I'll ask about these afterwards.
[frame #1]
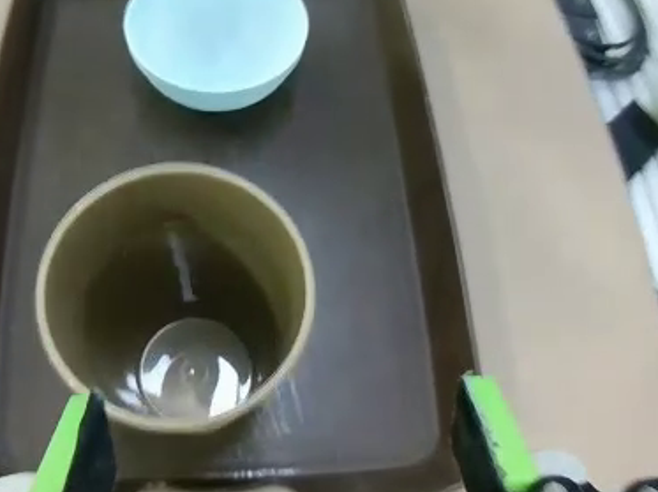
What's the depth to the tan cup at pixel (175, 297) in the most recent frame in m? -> Seen from the camera, the tan cup at pixel (175, 297) in the most recent frame lies at a depth of 0.313 meters.
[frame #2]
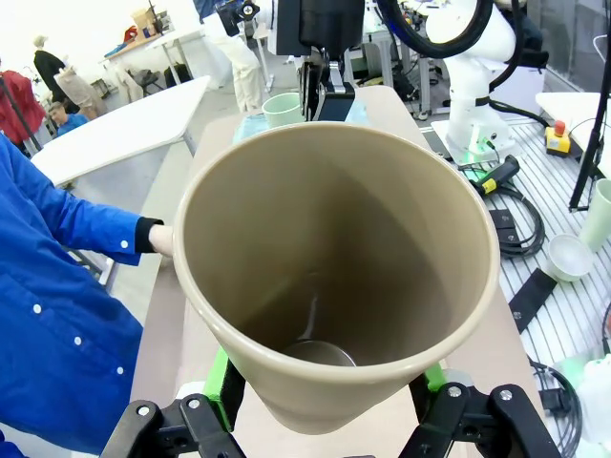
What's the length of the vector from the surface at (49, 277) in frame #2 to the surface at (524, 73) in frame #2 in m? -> The 3D distance between the surface at (49, 277) in frame #2 and the surface at (524, 73) in frame #2 comes to 2.647 meters.
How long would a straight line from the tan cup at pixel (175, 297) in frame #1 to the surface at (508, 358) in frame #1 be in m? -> The estimated distance from the surface at (508, 358) in frame #1 to the tan cup at pixel (175, 297) in frame #1 is 0.200 meters.
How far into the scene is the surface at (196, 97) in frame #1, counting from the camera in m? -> In camera coordinates, the surface at (196, 97) in frame #1 has a depth of 0.352 meters.
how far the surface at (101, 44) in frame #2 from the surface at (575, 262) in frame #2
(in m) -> From the surface at (101, 44) in frame #2 to the surface at (575, 262) in frame #2 it is 5.434 meters.
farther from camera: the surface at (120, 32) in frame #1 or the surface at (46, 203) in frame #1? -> Comparing how far the surface at (120, 32) in frame #1 and the surface at (46, 203) in frame #1 are from the camera, the farther is the surface at (120, 32) in frame #1.
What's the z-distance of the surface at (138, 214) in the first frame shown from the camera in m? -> The camera sees the surface at (138, 214) in the first frame shown at a depth of 0.223 meters.
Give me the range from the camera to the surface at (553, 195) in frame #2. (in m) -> The range from the camera to the surface at (553, 195) in frame #2 is 0.742 meters.
